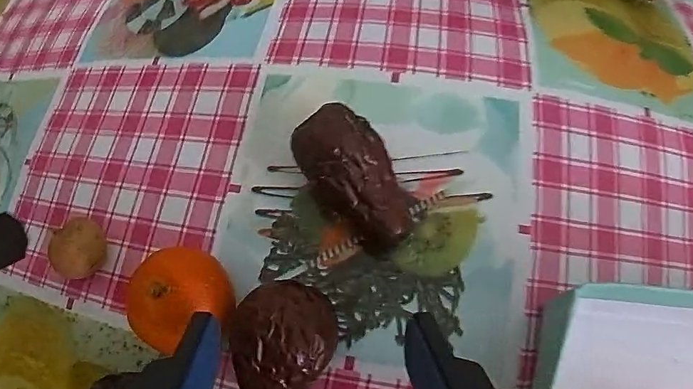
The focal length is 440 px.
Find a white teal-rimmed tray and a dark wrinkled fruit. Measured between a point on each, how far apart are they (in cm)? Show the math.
White teal-rimmed tray: pixel (652, 362), depth ≈ 12.3 cm
Dark wrinkled fruit: pixel (284, 326), depth ≈ 12.7 cm
Offset across the image ≈ 14.3 cm
Depth offset = 12.7 − 12.3 = 0.4 cm
Straight-line distance = √(offset across the image² + depth offset²) = √(14.3² + 0.4²) = 14.3 cm
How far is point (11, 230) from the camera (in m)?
0.13
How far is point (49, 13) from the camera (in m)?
0.25
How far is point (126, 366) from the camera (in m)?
0.16
